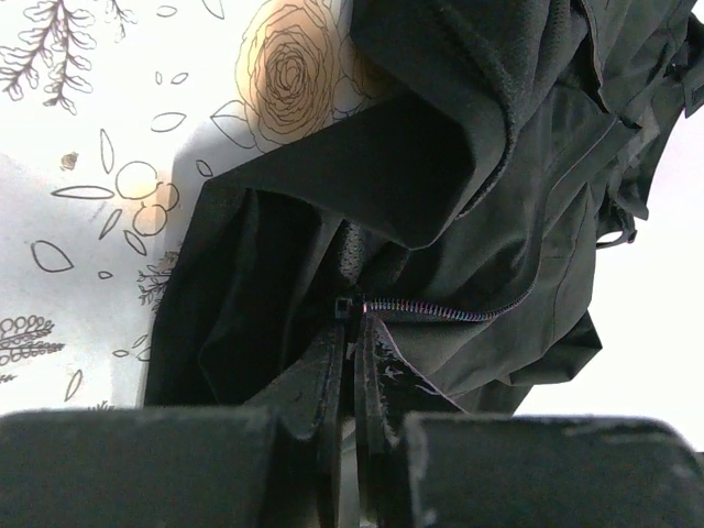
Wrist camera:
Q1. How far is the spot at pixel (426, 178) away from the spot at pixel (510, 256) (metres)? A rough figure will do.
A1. 0.10 m.

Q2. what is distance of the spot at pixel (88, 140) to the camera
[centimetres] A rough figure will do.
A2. 9 cm.

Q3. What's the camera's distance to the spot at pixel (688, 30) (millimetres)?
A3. 506 mm.

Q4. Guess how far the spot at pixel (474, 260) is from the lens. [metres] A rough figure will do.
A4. 0.20 m.

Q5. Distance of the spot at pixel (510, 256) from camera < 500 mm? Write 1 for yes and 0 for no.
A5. 1

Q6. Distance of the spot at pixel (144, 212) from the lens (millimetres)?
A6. 106 mm.

